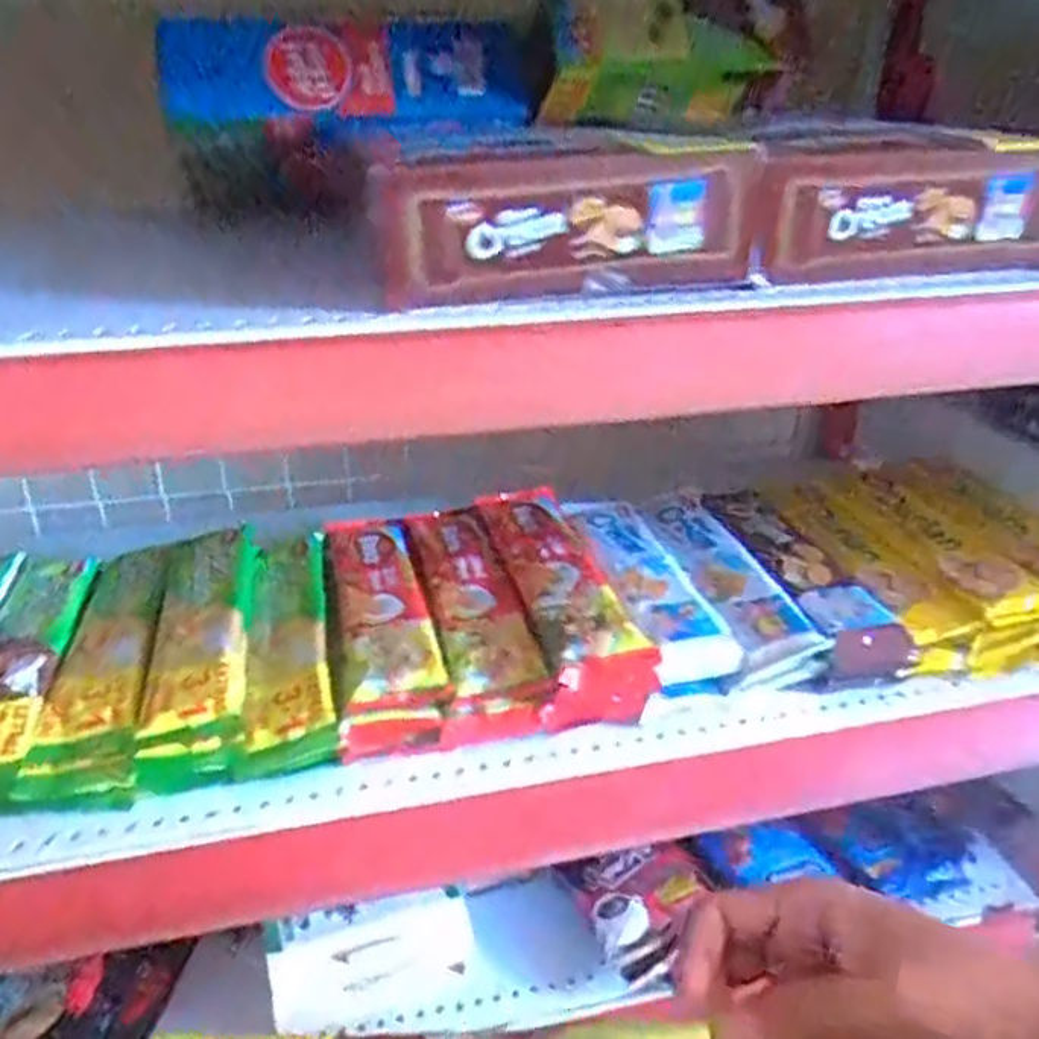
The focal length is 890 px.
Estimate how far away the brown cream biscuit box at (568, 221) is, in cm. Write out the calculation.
Edges: (376, 231), (755, 200)
Real size: about 15.6 cm
Size in the image = sqrt((755 - 376)^2 + (231 - 200)^2) = 380 px
Depth = focal length * real size / size in the image = 890 * 15.6 / 380 = 36.5 cm
